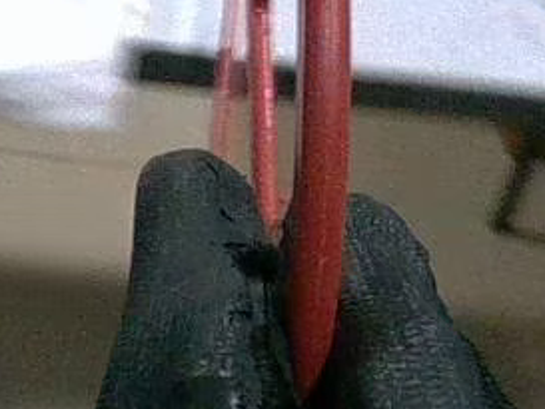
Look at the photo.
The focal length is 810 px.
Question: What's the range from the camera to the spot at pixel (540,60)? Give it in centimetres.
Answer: about 27.3 cm

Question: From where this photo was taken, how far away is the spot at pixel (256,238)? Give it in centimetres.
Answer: about 7.4 cm

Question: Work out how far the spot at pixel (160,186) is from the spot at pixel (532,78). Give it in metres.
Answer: about 0.206 m

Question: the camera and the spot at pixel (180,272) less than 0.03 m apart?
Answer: no

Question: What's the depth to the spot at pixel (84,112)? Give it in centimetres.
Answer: about 23.6 cm

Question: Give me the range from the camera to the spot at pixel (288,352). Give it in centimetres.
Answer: about 6.5 cm

